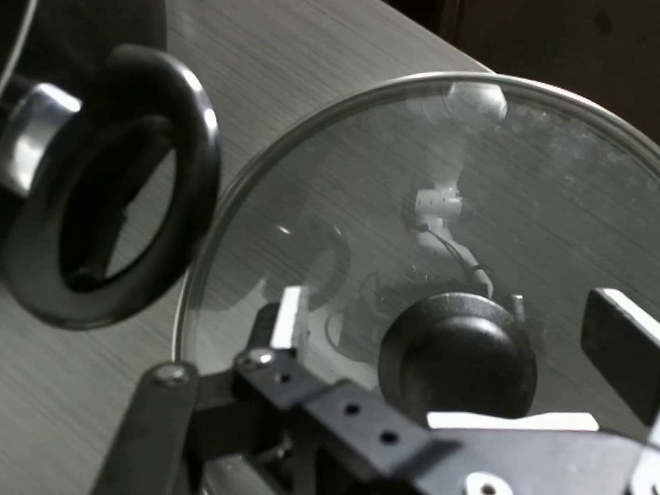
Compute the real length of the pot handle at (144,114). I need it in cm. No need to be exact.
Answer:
About 8 cm
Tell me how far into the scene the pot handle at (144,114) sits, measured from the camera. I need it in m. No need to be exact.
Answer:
About 0.14 m
